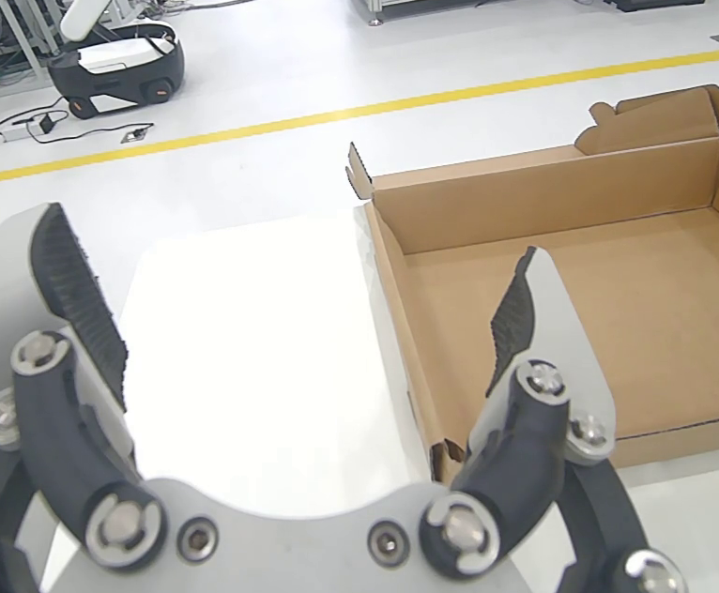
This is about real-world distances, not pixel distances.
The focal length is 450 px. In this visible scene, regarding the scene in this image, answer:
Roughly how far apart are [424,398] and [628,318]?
0.195 m

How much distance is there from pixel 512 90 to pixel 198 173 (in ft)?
4.687

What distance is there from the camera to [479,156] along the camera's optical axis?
1.695m

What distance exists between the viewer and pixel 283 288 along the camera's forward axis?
16.05 inches

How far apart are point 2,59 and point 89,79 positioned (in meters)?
1.853

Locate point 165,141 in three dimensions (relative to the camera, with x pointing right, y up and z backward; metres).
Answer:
(-0.914, 0.729, -1.954)

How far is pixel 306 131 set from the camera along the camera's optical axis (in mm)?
1897

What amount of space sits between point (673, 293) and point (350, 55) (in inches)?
95.22

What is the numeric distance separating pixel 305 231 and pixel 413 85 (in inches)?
75.45

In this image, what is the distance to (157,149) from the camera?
1.914 metres

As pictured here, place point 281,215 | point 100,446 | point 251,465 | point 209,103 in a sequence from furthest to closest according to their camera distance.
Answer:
point 209,103, point 281,215, point 251,465, point 100,446

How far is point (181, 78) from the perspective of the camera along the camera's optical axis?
2294mm

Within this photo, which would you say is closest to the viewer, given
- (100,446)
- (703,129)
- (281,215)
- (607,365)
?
(100,446)

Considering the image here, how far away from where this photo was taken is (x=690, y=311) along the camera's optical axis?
36.0 cm

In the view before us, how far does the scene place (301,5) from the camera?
10.031 ft

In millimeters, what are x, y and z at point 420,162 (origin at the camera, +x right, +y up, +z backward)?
(235, 503, -1693)

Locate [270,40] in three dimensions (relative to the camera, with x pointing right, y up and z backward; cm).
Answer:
(-55.0, 163.6, -263.7)

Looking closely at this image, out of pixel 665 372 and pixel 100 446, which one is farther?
pixel 665 372

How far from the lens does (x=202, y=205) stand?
1623mm

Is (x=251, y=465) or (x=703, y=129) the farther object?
(x=703, y=129)

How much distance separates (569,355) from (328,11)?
11.298 ft

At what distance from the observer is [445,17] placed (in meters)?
2.611

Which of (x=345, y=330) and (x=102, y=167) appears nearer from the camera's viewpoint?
(x=345, y=330)
